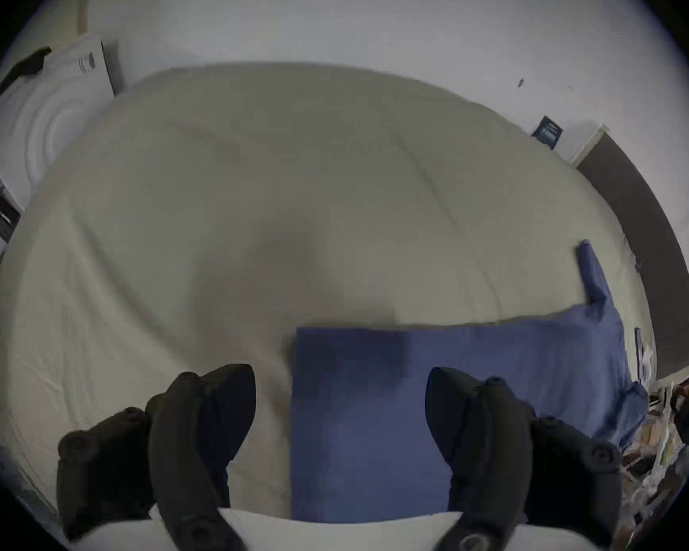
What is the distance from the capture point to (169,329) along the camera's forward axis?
4.88 inches

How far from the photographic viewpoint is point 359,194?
0.208 metres

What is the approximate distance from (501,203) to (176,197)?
39.9cm

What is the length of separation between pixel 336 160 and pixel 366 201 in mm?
67

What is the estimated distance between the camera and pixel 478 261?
0.200 metres

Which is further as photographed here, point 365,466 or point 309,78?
point 309,78

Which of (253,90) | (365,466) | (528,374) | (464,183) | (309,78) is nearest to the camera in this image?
(365,466)

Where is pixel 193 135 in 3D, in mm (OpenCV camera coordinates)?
(-201, -186, 218)

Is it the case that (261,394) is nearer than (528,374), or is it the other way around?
(261,394)

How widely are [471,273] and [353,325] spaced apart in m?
0.126

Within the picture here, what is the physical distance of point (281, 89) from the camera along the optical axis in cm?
31.9

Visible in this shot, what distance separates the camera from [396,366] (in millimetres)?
141

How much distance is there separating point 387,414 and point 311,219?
0.519 ft

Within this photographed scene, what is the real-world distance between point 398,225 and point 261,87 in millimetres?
403

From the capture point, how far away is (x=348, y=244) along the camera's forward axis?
0.589ft

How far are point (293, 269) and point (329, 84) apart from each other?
1.458 feet

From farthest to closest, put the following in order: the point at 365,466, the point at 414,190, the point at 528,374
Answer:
the point at 414,190
the point at 528,374
the point at 365,466

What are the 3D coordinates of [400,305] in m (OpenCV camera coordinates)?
(0.041, 0.022, 0.164)

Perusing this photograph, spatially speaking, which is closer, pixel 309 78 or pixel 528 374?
pixel 528 374

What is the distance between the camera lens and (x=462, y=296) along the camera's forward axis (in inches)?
7.00

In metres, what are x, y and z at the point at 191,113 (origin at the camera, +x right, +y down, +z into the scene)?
(-0.248, -0.262, 0.247)

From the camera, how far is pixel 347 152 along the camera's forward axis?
0.783 feet

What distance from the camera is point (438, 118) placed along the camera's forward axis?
0.365 m
